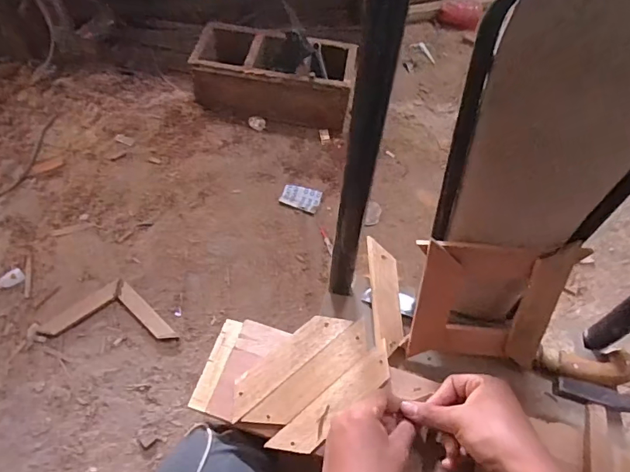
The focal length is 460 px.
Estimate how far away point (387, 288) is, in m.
0.592
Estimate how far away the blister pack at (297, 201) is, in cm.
121.7
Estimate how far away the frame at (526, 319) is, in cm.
52.4
